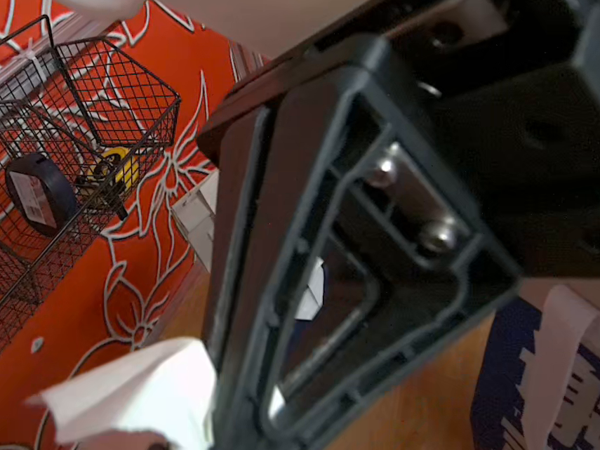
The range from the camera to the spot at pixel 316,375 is eleven centimetres.
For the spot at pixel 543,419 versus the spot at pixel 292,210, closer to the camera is the spot at pixel 292,210.
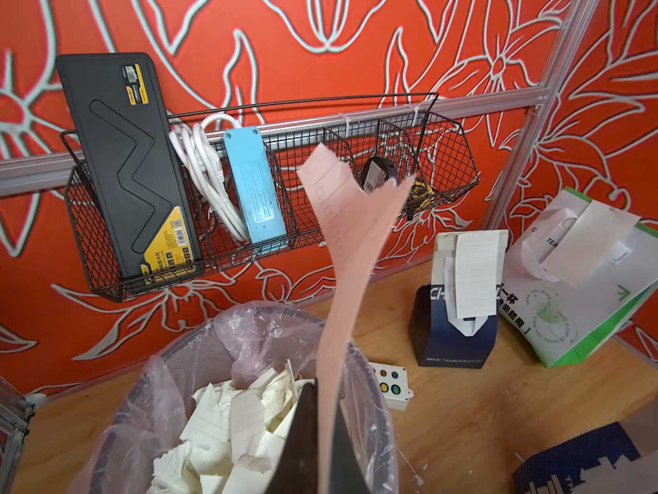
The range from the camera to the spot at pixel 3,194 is thirty-three centimetres.
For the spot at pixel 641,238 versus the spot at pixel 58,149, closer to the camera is the spot at pixel 58,149.
